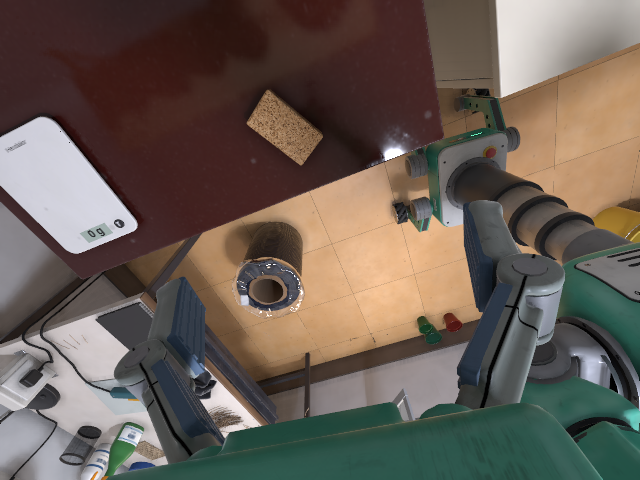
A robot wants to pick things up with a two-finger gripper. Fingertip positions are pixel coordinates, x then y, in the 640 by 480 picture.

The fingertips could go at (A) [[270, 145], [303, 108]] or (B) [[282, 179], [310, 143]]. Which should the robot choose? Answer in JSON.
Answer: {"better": "A", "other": "finger_hits_object"}

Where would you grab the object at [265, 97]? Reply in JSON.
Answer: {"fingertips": [[272, 148], [301, 105]]}

